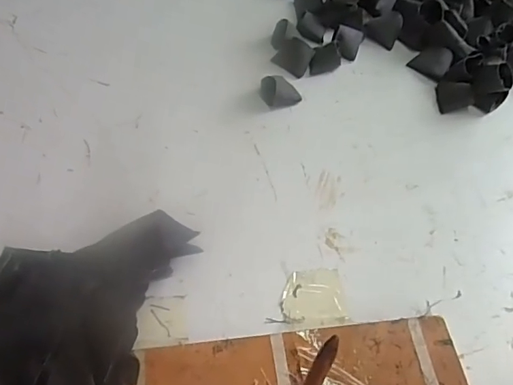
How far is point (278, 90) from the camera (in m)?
0.502
